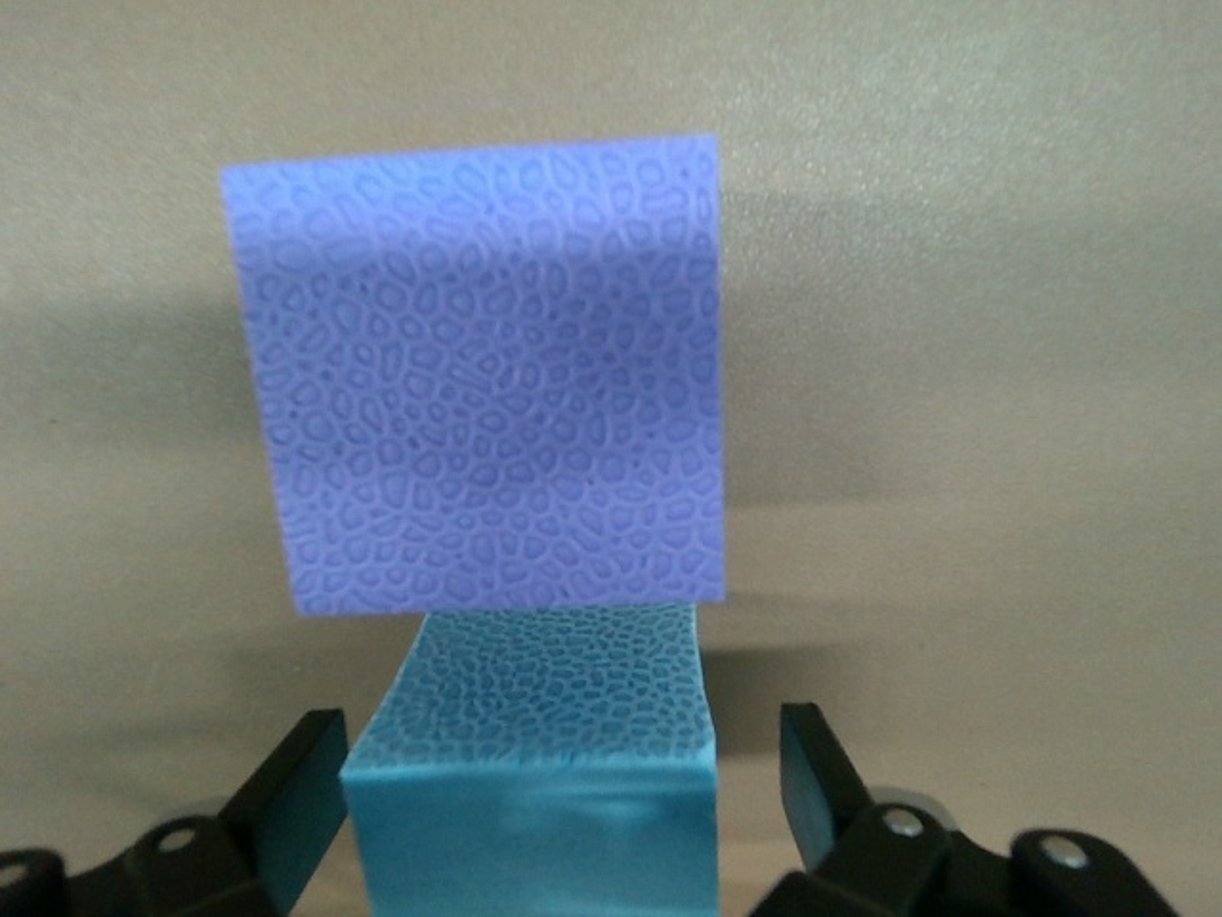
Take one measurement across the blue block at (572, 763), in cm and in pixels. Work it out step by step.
Physical span ≈ 5.7 cm
Opposite edges: (344, 767), (714, 761)
Apparent span = √((714 - 344)² + (767 - 761)²) = 370 px
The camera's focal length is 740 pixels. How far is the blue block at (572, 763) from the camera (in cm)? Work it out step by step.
Depth = focal length · physical span / apparent span = 740 · 5.7 / 370 = 11.4 cm
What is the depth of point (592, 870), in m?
0.114
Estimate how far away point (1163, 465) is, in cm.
15.9
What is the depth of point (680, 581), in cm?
10.3
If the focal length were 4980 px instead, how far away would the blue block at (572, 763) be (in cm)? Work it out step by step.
Depth = focal length · physical span / apparent span = 4980 · 5.7 / 370 = 76.7 cm
